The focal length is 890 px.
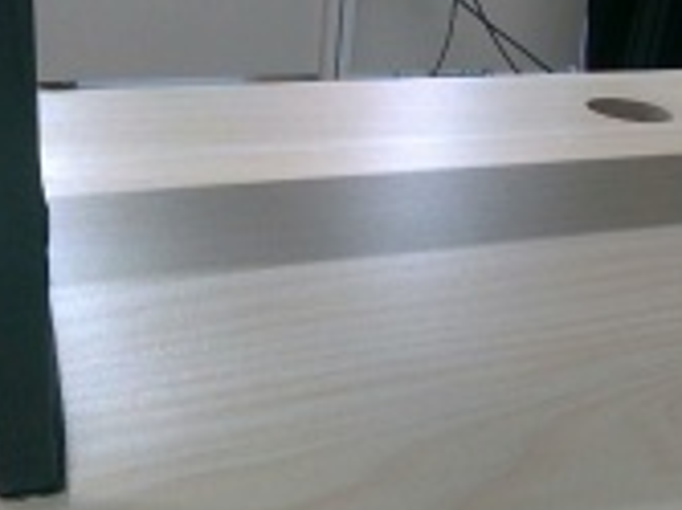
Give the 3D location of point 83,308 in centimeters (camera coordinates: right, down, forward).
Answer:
(-9.4, 1.9, 32.2)

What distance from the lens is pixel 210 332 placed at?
12.26 inches

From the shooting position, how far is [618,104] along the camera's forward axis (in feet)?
2.136

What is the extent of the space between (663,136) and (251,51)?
3.559 ft

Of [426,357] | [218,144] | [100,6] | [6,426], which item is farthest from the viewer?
[100,6]

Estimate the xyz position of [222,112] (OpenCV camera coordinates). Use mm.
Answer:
(-74, -89, 551)

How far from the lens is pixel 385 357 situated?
0.306 meters

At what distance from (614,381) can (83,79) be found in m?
1.338

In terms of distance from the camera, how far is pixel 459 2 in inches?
65.71

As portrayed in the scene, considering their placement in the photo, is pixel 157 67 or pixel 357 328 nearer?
pixel 357 328

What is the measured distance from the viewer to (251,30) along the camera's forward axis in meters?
1.547

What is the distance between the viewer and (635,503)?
245mm

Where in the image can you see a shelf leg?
(2, 132)

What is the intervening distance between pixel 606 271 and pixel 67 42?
1260mm

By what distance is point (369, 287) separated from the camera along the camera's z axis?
13.86 inches

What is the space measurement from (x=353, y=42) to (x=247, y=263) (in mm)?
1325

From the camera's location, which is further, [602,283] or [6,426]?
[602,283]

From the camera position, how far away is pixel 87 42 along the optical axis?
145.9 cm
